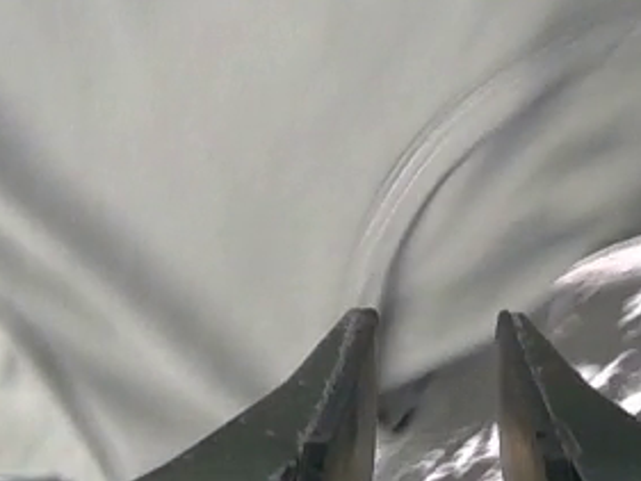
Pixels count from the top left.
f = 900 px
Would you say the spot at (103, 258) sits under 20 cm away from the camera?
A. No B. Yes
A.
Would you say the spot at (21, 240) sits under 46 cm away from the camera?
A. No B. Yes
B.
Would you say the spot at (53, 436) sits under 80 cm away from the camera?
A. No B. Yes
B.
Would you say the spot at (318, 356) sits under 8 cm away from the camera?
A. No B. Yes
A.
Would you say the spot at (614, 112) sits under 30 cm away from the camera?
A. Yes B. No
A.
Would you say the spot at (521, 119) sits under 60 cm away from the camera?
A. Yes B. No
A.
